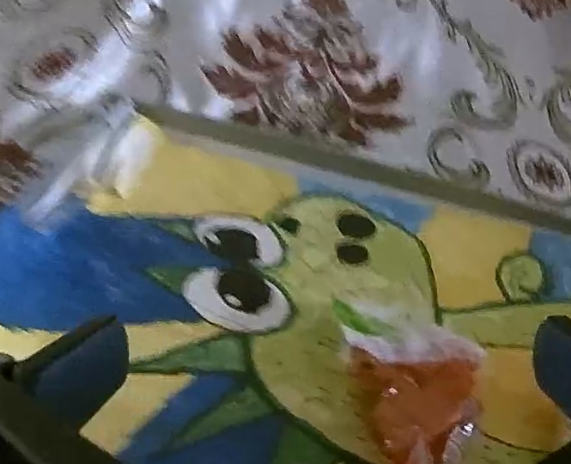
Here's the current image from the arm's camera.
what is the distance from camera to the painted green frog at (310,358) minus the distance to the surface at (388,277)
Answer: Roughly -0.055 m
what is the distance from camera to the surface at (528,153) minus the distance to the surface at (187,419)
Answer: Roughly 0.216 m
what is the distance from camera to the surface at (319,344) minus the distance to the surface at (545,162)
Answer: Roughly -0.164 m
